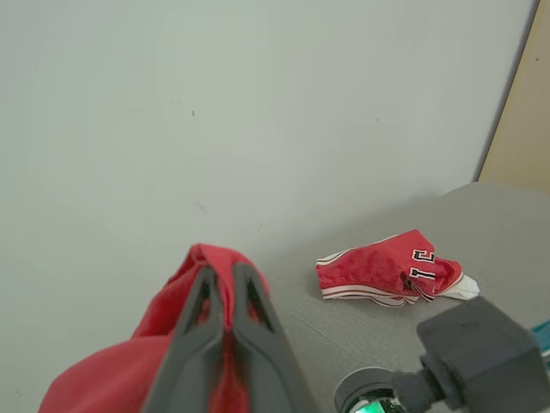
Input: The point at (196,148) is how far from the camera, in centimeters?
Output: Around 64.2 cm.
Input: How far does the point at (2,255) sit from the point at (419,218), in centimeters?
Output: Straight line: 83.5 cm.
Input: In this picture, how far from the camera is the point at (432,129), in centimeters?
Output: The camera is 129.5 cm from the point at (432,129).
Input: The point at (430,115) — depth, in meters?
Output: The depth is 1.249 m.
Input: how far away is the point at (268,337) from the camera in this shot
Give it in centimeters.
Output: It's 8.0 cm away.
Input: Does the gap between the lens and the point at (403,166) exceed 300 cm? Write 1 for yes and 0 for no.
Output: 0
